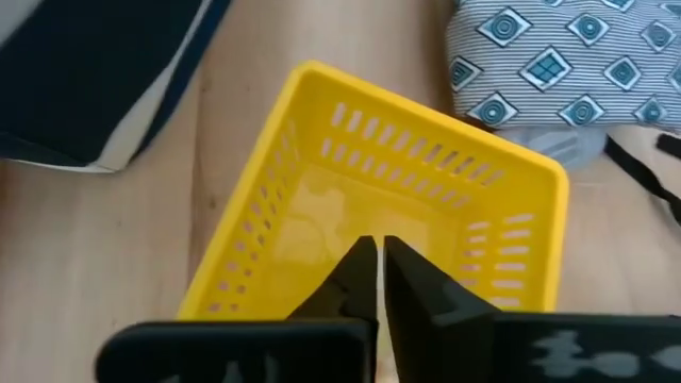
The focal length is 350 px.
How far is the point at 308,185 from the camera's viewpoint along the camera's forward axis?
0.166 metres

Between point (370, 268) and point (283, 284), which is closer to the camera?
point (370, 268)

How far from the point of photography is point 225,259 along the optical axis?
0.342 ft

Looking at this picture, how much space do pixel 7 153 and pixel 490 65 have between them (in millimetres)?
188

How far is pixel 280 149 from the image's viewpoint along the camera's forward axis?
122 millimetres

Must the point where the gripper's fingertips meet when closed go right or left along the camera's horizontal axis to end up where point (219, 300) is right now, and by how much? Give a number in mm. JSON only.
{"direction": "left", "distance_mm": 50}

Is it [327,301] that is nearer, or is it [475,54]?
[327,301]

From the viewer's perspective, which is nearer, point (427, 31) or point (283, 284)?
point (283, 284)

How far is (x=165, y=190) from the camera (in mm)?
155

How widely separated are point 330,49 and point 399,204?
0.316 feet

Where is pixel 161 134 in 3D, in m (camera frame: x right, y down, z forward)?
(-0.086, -0.029, 0.162)

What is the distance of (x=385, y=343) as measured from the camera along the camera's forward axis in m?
0.155

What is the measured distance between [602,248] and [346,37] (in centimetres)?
18.8

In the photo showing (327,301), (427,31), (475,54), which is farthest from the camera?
(427,31)

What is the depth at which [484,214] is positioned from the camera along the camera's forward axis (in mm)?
158

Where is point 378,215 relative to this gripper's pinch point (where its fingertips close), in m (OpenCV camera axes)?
(0.007, -0.009, 0.060)

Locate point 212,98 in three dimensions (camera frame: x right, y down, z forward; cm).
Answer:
(-6.6, -4.8, 17.2)

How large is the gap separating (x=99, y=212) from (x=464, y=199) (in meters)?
0.162

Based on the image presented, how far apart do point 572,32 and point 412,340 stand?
6.68 inches

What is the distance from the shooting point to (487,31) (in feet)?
0.529

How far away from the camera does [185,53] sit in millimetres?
172

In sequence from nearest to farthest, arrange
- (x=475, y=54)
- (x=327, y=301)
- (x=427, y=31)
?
(x=327, y=301), (x=475, y=54), (x=427, y=31)

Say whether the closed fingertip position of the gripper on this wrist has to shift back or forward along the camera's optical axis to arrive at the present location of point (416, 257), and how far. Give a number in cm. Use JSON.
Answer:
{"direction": "back", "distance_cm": 2.2}

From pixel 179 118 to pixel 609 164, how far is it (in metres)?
0.248

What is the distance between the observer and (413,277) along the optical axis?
76 mm

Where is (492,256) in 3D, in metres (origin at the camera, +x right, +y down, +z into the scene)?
(0.063, 0.027, 0.146)

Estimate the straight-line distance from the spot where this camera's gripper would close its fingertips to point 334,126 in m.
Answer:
0.057
